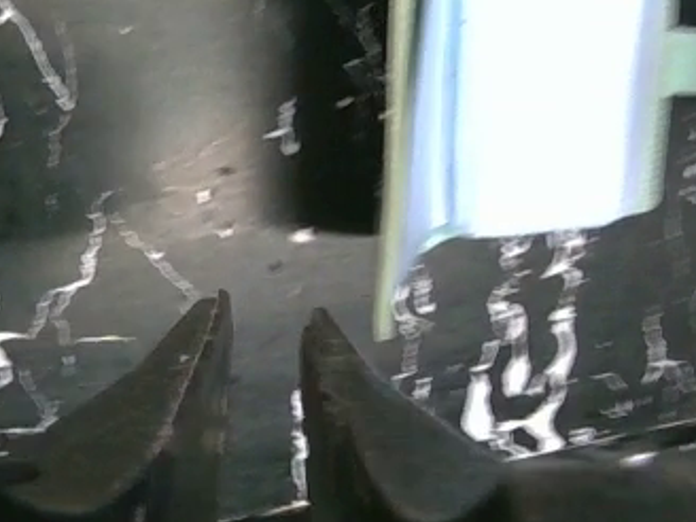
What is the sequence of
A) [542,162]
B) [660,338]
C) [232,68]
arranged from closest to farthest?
1. [232,68]
2. [542,162]
3. [660,338]

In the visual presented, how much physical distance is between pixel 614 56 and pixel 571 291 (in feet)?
0.28

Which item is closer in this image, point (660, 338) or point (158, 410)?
point (158, 410)

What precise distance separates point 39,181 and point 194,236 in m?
0.05

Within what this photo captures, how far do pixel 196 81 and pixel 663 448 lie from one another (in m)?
0.24

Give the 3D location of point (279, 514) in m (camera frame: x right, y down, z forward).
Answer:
(-0.024, 0.087, 0.290)

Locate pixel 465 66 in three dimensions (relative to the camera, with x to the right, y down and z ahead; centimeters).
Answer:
(3.5, -5.8, 24.9)

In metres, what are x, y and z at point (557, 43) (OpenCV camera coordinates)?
(0.062, -0.065, 0.251)

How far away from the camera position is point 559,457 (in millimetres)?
325

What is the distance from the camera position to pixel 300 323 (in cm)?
26.7

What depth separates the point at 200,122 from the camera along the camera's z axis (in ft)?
0.77

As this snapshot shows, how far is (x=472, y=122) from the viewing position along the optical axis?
9.96 inches

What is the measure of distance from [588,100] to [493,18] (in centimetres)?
4.1

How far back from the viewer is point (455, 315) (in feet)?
0.94

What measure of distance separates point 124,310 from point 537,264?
140 millimetres

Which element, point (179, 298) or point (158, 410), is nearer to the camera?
point (158, 410)

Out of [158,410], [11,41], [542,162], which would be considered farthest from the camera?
[542,162]

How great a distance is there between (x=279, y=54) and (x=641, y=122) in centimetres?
11.9

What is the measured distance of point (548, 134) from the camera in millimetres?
259

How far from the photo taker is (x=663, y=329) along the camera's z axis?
322 millimetres

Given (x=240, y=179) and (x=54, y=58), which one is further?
(x=240, y=179)

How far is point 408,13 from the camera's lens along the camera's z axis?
240mm

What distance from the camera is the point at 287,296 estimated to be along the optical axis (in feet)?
0.86
